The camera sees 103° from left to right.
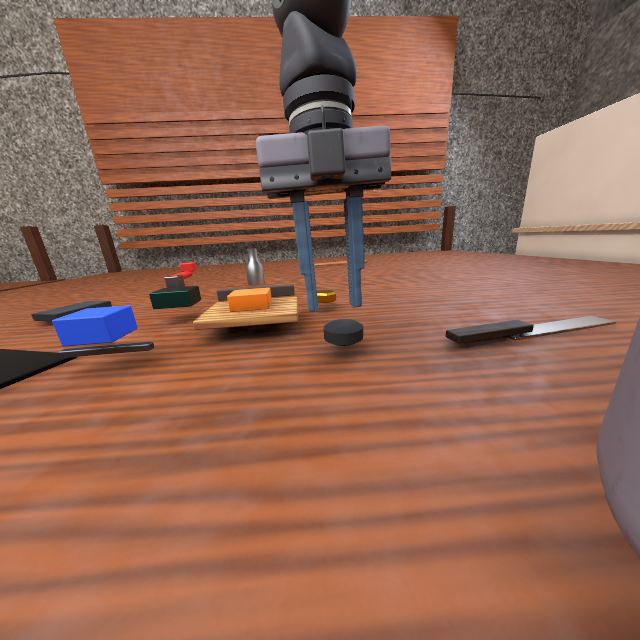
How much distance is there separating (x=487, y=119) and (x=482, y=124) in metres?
0.052

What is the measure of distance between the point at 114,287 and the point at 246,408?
1.243 meters

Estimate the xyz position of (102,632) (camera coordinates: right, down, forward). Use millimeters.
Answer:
(-97, 140, 113)

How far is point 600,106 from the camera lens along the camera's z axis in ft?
6.442

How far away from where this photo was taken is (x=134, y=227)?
7.082ft

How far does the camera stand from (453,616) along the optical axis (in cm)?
11.1

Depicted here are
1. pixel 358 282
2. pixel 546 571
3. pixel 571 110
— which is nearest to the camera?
pixel 546 571

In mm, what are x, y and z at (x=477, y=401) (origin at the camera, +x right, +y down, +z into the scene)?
(155, 80, 248)

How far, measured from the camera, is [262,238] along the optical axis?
211.0cm

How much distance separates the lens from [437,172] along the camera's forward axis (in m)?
2.224

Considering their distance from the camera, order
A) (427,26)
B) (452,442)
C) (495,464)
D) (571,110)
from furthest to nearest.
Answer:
(571,110) > (427,26) > (452,442) > (495,464)

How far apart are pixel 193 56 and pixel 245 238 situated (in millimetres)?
1212

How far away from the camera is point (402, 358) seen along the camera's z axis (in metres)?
0.341

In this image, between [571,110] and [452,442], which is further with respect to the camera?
[571,110]

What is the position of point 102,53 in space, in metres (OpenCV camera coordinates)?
(-1.453, -1.781, 1.687)

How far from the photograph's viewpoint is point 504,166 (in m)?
2.255

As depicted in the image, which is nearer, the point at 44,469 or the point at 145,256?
the point at 44,469

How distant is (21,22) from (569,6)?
3.978 m

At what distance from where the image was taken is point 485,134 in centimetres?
216.4

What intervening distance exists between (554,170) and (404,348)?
1.515 m

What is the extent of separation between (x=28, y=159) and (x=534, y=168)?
3.462m

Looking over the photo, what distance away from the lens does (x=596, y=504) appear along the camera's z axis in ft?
0.498
